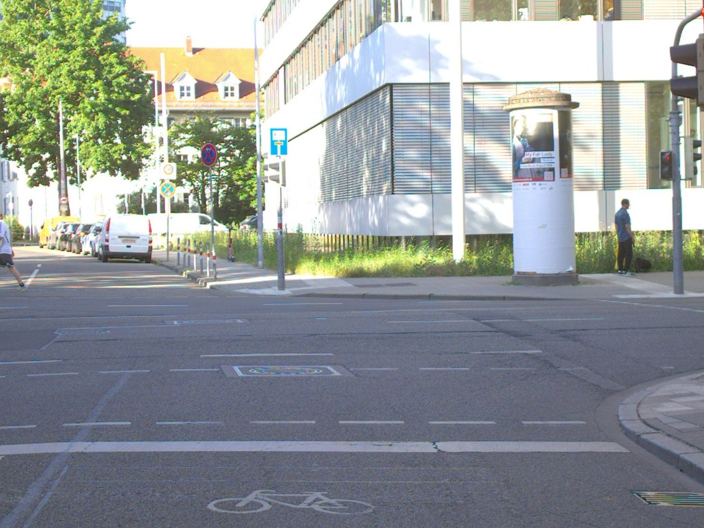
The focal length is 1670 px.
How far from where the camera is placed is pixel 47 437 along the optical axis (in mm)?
11966

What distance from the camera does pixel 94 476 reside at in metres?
10.2

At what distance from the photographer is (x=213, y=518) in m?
8.74

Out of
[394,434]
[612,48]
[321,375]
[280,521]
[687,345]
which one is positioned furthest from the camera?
[612,48]

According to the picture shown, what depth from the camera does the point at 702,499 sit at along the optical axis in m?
9.73

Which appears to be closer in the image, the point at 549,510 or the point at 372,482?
the point at 549,510

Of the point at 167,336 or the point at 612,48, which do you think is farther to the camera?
the point at 612,48

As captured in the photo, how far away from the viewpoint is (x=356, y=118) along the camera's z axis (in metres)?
58.3

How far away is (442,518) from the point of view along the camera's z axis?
886cm

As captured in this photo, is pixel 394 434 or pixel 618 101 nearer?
pixel 394 434

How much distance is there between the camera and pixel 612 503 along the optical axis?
9476 mm

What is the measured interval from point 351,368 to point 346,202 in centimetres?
4408

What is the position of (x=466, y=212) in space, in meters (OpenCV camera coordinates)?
(3.23, -1.46, 47.13)

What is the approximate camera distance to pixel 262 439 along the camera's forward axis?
11.8m

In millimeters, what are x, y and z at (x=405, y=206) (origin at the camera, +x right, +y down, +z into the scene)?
(1497, -1606, 46898)

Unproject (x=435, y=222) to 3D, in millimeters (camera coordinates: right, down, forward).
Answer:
(2355, -1158, 47033)

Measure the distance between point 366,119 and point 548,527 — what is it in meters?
47.5

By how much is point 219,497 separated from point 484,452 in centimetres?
263

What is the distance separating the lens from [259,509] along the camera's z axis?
9095 millimetres

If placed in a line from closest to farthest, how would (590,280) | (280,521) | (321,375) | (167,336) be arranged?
1. (280,521)
2. (321,375)
3. (167,336)
4. (590,280)

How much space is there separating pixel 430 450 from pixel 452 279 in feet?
90.0

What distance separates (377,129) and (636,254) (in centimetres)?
1584

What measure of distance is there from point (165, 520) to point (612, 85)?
4036 cm
